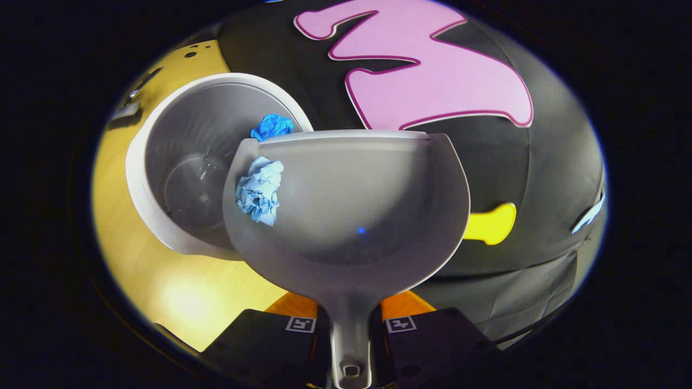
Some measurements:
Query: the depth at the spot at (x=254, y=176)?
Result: Approximately 13.1 centimeters.
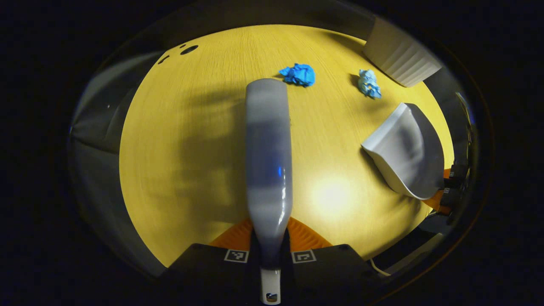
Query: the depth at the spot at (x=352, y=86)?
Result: Approximately 15.9 centimeters.
